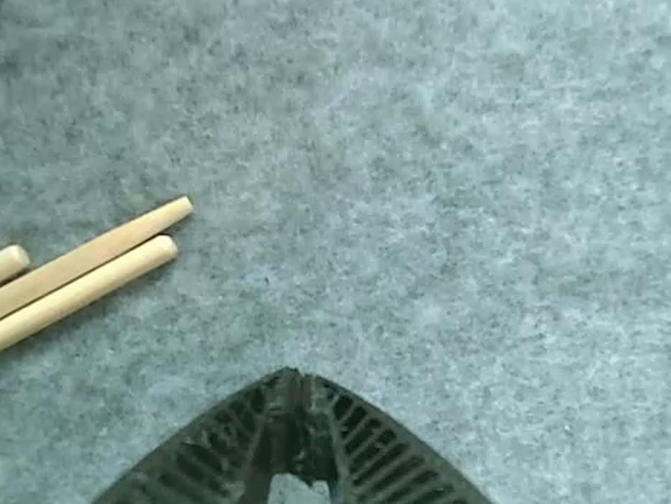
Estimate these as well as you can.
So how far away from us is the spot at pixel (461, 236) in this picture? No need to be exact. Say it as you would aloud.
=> one hundred forty-three millimetres
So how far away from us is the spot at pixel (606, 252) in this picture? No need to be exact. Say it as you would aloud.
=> one hundred forty-one millimetres
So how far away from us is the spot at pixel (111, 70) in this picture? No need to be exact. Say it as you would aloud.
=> one hundred fifty-two millimetres
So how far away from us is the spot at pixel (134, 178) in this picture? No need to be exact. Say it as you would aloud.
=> one hundred forty-seven millimetres
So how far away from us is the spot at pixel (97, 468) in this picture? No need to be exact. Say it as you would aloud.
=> one hundred thirty-five millimetres
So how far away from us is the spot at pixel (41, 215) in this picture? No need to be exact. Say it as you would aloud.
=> one hundred forty-six millimetres
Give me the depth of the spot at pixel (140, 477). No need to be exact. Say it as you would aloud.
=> eighty-seven millimetres
